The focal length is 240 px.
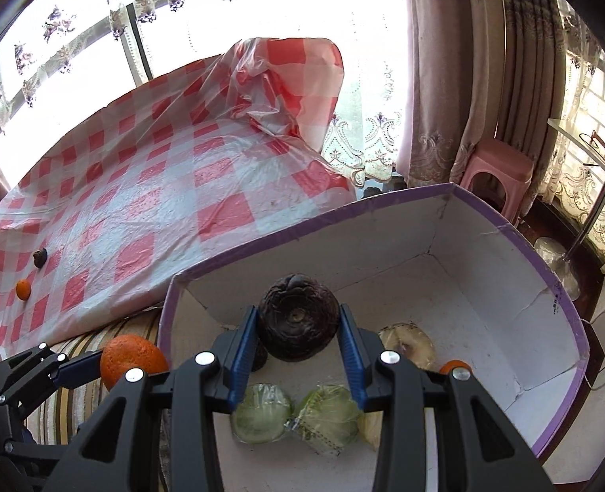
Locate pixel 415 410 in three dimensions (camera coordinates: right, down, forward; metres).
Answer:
(0.031, 0.044, 0.050)

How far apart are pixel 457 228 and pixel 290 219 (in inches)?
7.49

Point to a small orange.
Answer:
(453, 365)

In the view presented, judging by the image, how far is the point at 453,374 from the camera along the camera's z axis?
0.206ft

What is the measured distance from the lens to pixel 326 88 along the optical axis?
12.91 inches

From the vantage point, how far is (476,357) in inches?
7.84

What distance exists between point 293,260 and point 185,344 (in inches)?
4.88

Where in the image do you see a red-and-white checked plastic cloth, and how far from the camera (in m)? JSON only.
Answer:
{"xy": [160, 197], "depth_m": 0.288}

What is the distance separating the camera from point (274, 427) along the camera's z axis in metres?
0.160

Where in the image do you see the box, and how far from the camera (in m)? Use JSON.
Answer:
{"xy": [497, 276], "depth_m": 0.199}

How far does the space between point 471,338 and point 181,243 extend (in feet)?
1.080

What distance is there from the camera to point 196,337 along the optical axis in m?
0.195

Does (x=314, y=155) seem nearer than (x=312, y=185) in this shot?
No

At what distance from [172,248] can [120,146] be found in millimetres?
517

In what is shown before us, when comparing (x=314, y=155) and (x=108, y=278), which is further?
(x=314, y=155)

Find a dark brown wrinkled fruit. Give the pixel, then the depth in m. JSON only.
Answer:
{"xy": [298, 322], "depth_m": 0.106}

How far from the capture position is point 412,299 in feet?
0.867

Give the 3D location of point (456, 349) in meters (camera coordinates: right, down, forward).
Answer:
(0.171, 0.112, 0.212)

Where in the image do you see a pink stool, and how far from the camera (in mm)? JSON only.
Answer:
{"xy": [501, 169], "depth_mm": 670}

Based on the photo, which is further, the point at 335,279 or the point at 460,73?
the point at 460,73

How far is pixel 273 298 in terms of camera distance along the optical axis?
111 millimetres

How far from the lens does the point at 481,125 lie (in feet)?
2.205
